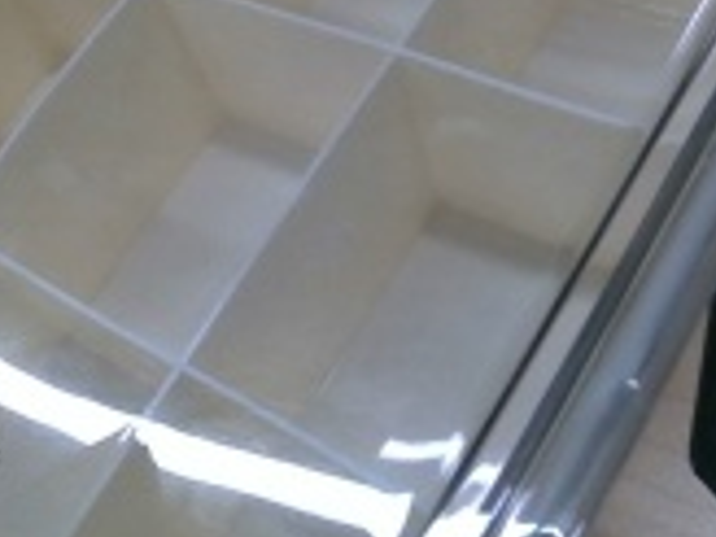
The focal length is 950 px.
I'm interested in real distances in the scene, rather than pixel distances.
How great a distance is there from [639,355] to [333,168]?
0.074m

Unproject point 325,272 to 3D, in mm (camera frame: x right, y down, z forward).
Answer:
(-6, 1, 169)

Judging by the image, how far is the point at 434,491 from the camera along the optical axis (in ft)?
0.572

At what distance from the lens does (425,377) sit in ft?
0.601

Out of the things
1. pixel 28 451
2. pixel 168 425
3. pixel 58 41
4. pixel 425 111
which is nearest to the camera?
pixel 168 425

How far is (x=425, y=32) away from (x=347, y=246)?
0.131 feet

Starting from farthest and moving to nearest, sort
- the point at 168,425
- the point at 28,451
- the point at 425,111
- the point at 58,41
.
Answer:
the point at 58,41, the point at 28,451, the point at 425,111, the point at 168,425

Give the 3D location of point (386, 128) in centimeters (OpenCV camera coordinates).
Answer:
(0.4, -2.4, 16.7)

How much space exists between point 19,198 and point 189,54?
0.049m

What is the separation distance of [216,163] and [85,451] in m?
0.069

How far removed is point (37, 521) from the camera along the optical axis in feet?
0.622

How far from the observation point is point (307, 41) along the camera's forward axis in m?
0.172

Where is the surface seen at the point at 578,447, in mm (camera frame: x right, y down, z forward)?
(20, 17, 92)

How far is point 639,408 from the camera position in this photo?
3.84 inches

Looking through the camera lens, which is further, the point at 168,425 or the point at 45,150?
the point at 45,150

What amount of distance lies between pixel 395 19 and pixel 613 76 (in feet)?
0.166

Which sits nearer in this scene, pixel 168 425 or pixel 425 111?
pixel 168 425

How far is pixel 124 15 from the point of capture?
18.0 centimetres

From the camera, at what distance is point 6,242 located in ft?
0.572

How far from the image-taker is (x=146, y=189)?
20.5 centimetres

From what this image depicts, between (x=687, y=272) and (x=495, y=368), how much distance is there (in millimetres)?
83

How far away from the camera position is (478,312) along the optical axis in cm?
18.7
